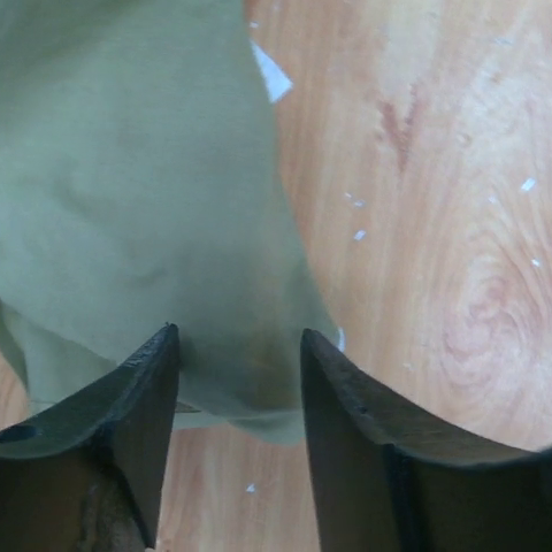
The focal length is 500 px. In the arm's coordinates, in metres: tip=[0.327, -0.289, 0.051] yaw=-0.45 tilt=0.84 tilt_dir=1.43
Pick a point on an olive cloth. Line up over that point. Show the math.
Olive cloth: at (71, 112)
Where the gripper would land: (261, 325)
Gap right in the picture ≈ -0.069 m
Gap up in the picture ≈ 0.073 m
Picture right, in the arm's axes = (cos(yaw), sin(yaw)) = (cos(-0.45), sin(-0.45)) = (0.900, -0.435)
Picture up, in the arm's axes = (-sin(yaw), cos(yaw)) = (0.435, 0.900)
Move = gap right × picture right + gap up × picture up = -0.069 × (0.900, -0.435) + 0.073 × (0.435, 0.900) = (-0.030, 0.096) m
Goal = tip + move = (0.327, -0.289) + (-0.030, 0.096) = (0.297, -0.193) m
Length of the move = √((-0.030)² + 0.096²) = 0.101 m
Lined up before the move (within 0.02 m)? 0.101 ≥ 0.02, so no
